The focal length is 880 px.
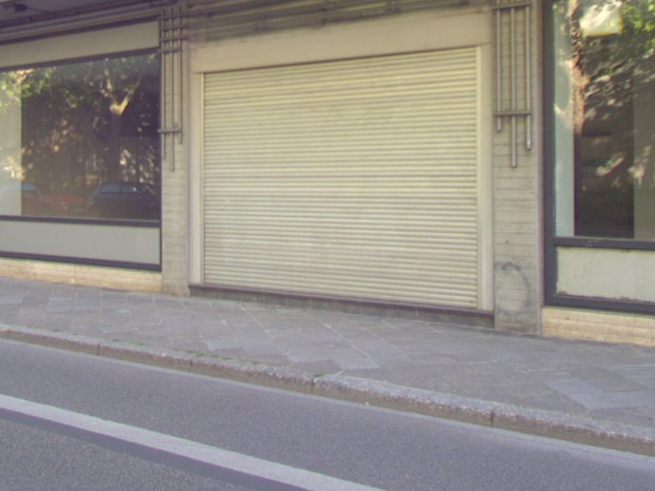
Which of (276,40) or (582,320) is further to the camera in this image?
(276,40)

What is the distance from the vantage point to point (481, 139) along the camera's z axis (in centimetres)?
862

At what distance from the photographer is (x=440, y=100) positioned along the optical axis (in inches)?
344

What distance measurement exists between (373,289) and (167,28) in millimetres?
3795

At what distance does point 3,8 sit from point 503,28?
6223 millimetres

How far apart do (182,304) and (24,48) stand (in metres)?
4.55

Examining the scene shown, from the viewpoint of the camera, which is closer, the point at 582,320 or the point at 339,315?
the point at 582,320

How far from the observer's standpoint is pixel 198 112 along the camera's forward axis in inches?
403

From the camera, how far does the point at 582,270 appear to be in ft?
27.2

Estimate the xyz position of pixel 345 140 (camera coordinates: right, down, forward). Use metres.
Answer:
(0.16, -1.06, 9.33)

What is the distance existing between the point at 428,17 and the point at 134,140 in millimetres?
13405

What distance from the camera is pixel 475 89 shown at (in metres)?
8.63

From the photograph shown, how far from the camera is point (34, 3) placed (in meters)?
10.4

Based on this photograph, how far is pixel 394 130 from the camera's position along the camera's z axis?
29.7 ft

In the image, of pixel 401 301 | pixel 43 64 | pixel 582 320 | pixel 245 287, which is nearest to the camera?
pixel 582 320

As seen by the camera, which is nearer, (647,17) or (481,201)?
(481,201)

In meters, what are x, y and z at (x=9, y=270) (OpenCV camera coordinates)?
(-4.50, 0.39, 12.08)

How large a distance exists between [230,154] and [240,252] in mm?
1091

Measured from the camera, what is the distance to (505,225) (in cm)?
849

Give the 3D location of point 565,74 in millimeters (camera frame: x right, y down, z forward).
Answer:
(2128, -1531, 8592)

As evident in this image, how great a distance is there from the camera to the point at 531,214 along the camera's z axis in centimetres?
837

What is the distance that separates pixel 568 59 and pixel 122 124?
13911 millimetres

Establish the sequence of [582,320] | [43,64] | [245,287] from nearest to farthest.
[582,320], [245,287], [43,64]
